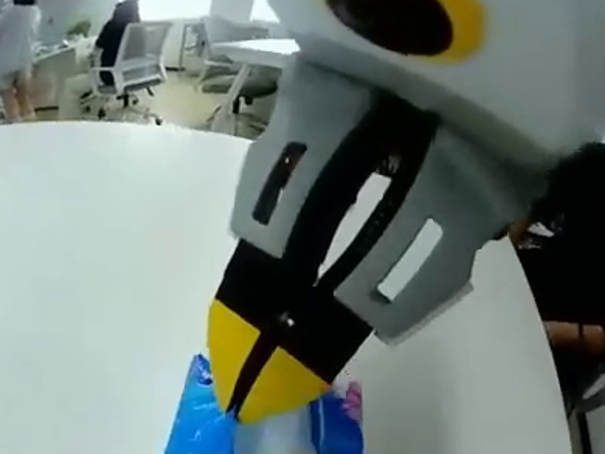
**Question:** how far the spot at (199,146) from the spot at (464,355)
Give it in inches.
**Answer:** 15.9

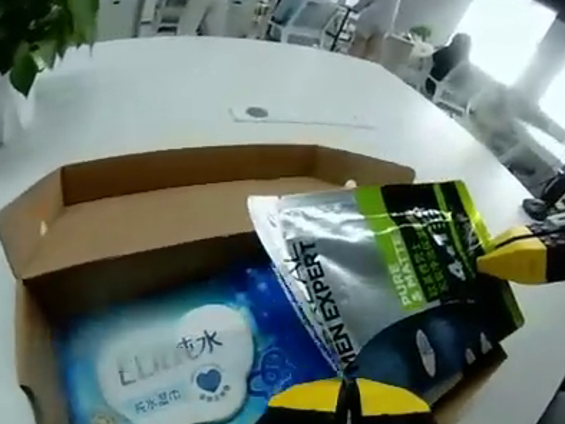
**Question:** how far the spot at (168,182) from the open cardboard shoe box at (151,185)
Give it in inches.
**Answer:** 0.7

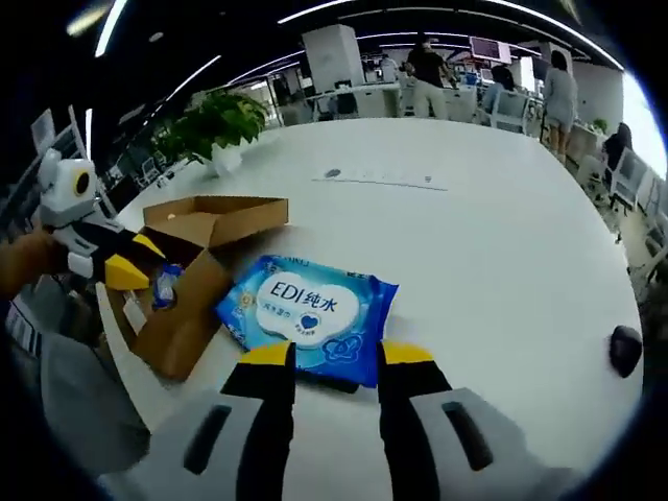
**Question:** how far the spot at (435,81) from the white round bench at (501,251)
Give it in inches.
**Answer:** 98.3

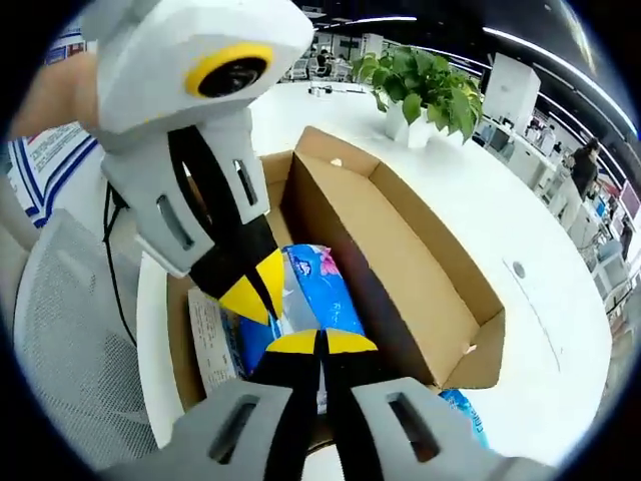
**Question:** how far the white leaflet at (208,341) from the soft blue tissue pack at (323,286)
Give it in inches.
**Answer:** 3.8

